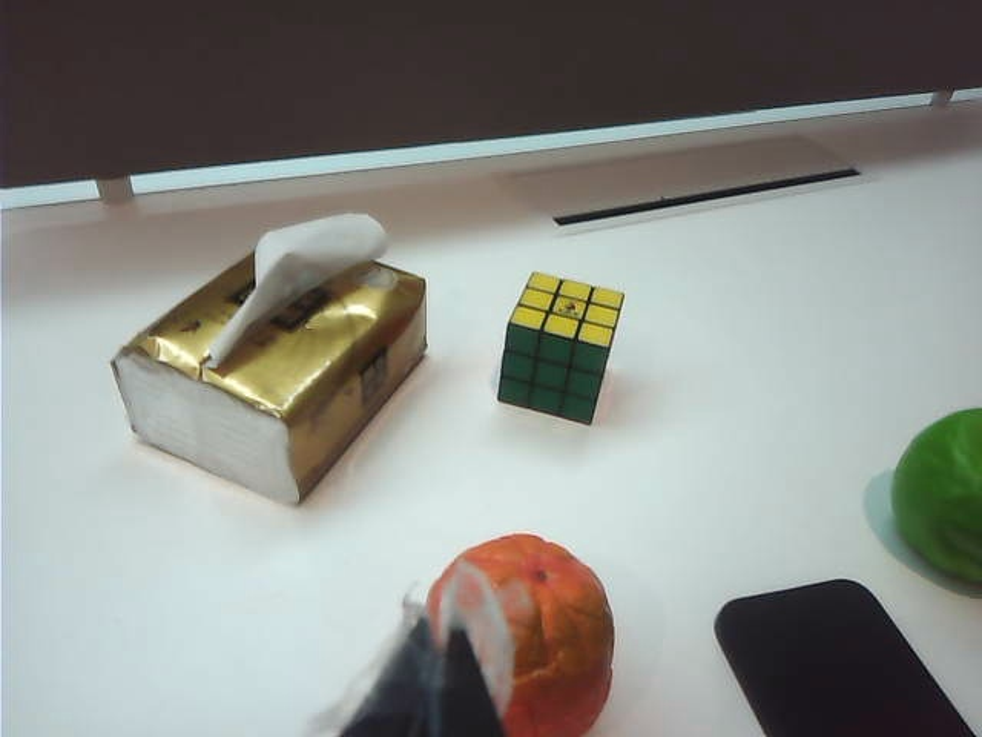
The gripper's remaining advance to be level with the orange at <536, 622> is 9.6 centimetres.
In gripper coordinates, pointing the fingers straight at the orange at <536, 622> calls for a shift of 1.9 centimetres to the right and 10.4 centimetres down.
